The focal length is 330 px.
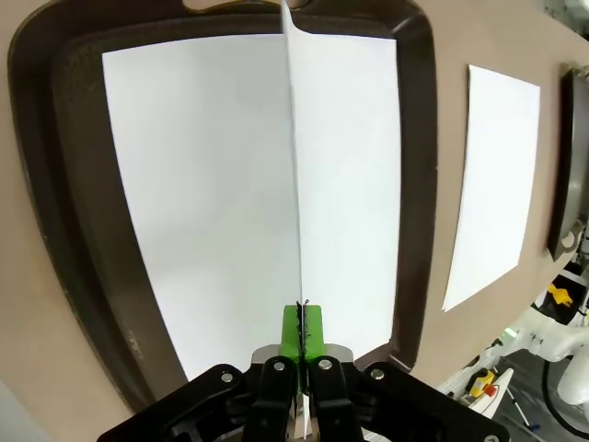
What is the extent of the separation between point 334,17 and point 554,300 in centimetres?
289.3

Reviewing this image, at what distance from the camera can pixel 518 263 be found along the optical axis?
0.487 meters

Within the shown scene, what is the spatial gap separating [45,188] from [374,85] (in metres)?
0.233

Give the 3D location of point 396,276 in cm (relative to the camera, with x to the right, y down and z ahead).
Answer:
(9.9, 5.2, 31.1)

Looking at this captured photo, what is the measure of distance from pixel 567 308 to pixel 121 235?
9.762 ft

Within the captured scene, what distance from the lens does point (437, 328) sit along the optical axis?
1.318ft

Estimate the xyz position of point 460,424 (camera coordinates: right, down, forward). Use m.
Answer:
(0.048, 0.059, 0.076)

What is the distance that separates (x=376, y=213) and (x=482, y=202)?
18.4cm

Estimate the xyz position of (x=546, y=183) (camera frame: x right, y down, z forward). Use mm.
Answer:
(441, -70, 463)

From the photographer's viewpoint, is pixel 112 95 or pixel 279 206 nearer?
pixel 112 95

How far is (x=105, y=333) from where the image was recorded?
0.621 feet

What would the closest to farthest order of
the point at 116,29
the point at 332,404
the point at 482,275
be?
the point at 332,404 → the point at 116,29 → the point at 482,275

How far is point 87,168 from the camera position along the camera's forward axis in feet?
0.542

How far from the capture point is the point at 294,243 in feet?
0.802

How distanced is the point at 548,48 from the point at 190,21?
53.9 cm

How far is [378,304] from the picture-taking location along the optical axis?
312 millimetres

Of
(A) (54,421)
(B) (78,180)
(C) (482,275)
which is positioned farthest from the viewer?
(C) (482,275)

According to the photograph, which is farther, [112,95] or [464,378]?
[464,378]

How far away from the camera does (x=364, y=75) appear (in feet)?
0.748

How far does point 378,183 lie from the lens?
265 mm

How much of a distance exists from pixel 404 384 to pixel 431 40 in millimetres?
244

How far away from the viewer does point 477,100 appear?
30.6cm

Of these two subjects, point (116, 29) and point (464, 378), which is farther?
point (464, 378)
